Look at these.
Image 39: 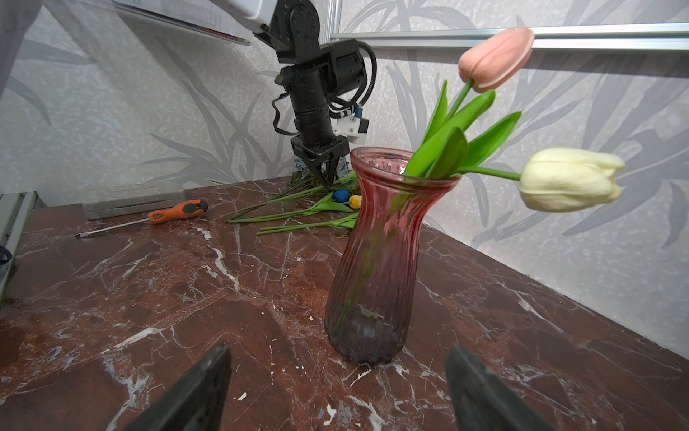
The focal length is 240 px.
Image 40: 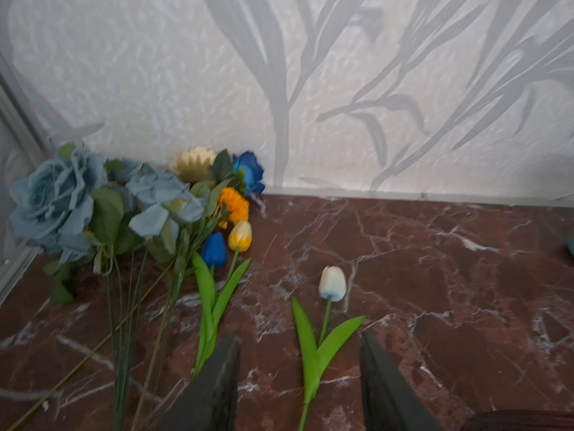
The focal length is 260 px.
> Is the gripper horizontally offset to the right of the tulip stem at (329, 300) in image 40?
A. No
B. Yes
A.
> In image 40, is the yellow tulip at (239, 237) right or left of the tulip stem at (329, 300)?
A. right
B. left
B.
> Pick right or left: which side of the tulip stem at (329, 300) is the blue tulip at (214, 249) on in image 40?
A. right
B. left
B.
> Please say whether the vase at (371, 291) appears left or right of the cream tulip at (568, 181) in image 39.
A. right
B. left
B.
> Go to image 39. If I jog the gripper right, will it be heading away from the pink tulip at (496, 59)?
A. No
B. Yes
A.
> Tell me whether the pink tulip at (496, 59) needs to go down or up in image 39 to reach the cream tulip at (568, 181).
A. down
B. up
A.
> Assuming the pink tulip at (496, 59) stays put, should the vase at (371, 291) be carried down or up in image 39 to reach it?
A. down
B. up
B.
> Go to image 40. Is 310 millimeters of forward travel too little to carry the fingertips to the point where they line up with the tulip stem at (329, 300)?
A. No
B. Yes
A.
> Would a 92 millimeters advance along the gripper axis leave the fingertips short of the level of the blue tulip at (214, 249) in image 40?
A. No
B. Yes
B.
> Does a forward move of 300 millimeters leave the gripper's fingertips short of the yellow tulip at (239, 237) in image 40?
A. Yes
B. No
B.
